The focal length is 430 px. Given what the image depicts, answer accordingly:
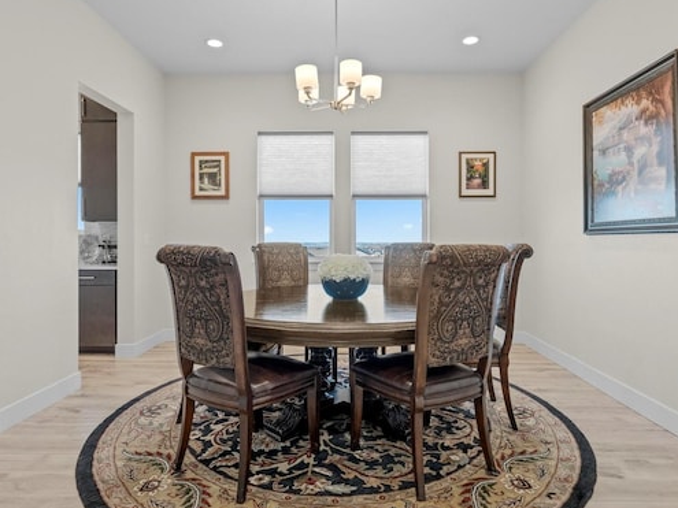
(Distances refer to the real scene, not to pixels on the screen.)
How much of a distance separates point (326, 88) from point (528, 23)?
77.6 inches

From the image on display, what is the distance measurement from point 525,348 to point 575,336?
2.80ft

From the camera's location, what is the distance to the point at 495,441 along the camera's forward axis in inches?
90.2

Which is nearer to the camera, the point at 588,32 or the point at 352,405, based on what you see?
the point at 352,405

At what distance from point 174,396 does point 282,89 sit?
124 inches

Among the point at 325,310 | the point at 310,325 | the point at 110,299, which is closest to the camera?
the point at 310,325

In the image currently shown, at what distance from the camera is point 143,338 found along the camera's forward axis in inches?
162

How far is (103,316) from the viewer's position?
13.1ft

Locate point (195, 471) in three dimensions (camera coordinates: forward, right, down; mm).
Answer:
(1998, -665, 1006)

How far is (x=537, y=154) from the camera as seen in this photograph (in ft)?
13.6

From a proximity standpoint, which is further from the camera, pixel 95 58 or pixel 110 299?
pixel 110 299

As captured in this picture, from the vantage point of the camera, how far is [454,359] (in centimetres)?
181

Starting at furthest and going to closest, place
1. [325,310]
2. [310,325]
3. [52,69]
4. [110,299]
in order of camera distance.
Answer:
[110,299] > [52,69] > [325,310] > [310,325]

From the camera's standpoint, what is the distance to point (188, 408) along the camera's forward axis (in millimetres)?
1961

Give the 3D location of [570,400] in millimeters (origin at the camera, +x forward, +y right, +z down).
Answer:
(2888, 1558, 983)

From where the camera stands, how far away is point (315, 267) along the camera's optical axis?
4458 mm

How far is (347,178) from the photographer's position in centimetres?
452

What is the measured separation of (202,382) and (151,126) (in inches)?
128

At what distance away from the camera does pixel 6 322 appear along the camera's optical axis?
2483mm

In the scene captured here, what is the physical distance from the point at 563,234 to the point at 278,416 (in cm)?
281

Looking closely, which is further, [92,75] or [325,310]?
[92,75]

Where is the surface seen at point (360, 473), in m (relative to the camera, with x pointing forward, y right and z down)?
(1.96, 0.10, 1.00)

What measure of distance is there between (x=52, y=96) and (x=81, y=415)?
2093 millimetres
